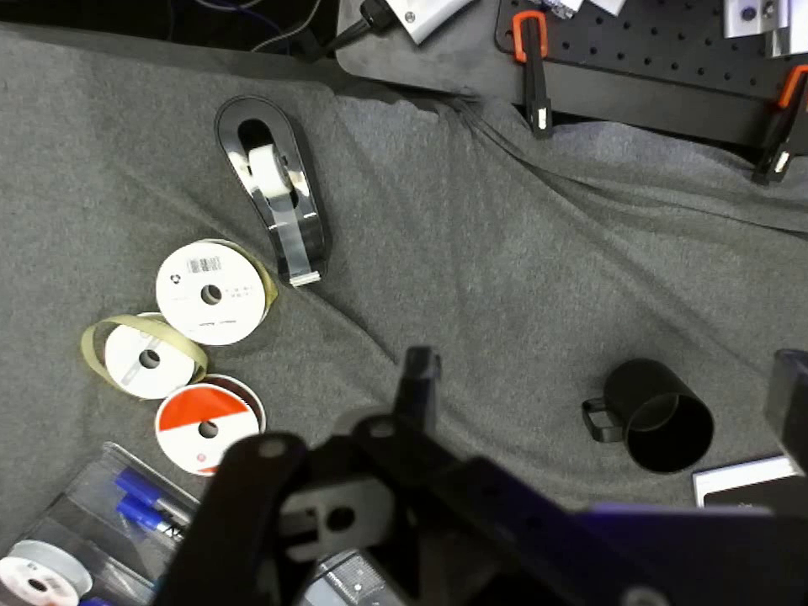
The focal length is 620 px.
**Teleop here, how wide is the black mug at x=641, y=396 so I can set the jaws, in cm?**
11.8cm.

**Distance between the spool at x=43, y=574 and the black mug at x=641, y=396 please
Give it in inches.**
23.4in.

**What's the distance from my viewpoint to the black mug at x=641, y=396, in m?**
0.580m.

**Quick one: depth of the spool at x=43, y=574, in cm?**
58.9cm.

